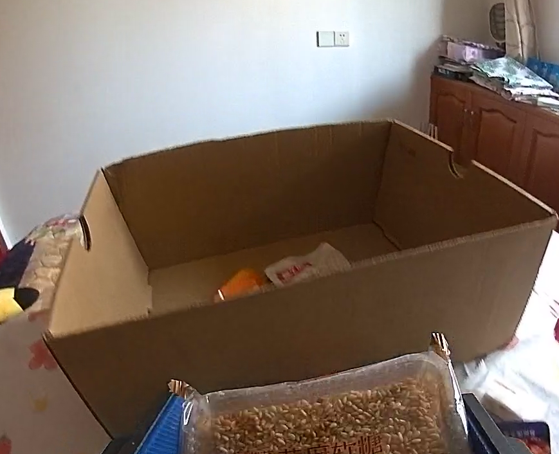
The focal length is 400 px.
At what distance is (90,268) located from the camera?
0.718 ft

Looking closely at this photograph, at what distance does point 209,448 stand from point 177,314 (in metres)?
0.07

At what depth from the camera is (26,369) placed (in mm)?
277

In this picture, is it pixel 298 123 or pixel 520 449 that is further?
pixel 298 123

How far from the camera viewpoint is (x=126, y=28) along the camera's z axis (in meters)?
1.50

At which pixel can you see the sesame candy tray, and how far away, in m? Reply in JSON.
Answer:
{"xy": [327, 451], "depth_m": 0.085}

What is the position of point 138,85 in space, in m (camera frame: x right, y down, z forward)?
(-0.639, -0.657, 1.645)

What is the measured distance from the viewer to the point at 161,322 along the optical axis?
15.1 centimetres

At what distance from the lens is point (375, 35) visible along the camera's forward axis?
1.76 m

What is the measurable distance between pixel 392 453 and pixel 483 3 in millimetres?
2359

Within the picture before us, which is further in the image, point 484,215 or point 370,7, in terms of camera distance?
point 370,7

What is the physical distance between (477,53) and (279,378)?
6.432 feet

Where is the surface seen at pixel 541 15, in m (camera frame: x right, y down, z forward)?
(1.187, -1.080, 1.390)

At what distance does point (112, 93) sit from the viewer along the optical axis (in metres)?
1.63

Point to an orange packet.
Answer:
[244, 283]

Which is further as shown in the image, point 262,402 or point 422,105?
point 422,105

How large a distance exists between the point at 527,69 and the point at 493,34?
0.47 meters

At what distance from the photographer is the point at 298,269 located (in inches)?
13.80

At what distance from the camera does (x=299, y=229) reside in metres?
0.41

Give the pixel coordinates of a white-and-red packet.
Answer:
[305,267]
